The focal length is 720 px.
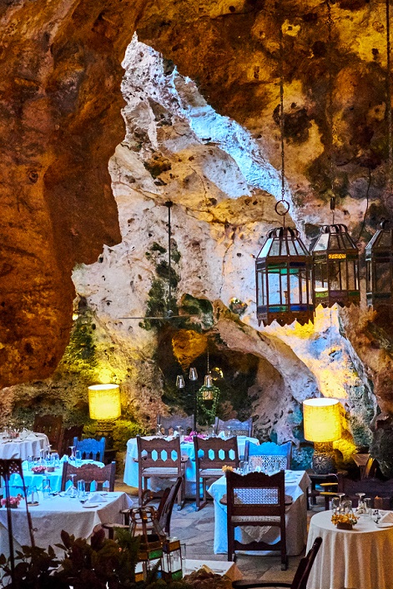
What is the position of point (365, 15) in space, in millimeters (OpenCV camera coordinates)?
(1712, -2820, 7260)

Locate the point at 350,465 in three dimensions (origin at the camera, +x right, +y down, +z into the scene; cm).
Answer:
(254, 283, 1182)

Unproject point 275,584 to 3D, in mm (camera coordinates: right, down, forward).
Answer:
(565, 2066, 5111)

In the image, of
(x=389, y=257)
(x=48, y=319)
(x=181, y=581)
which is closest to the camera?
(x=181, y=581)

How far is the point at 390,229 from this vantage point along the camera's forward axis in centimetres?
608

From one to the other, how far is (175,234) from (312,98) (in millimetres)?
5257

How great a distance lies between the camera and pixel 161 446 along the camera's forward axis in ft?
37.6

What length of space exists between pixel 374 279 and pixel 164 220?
7569 millimetres

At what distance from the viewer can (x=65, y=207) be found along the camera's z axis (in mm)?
5172

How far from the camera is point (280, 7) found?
7271 millimetres

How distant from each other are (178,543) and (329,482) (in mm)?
7004

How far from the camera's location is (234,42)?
7697 millimetres

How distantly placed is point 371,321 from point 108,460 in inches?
270

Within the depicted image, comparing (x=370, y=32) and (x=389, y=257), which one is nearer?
(x=389, y=257)

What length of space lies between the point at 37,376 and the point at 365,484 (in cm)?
472

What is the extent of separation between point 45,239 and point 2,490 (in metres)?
5.32

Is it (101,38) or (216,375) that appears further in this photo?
(216,375)

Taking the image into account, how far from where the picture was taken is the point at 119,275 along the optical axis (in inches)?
556

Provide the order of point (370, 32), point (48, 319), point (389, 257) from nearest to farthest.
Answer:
point (48, 319)
point (389, 257)
point (370, 32)

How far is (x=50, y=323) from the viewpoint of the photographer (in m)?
4.73

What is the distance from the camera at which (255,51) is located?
25.6ft

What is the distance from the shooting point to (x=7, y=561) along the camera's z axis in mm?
3574

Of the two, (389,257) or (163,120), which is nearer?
(389,257)
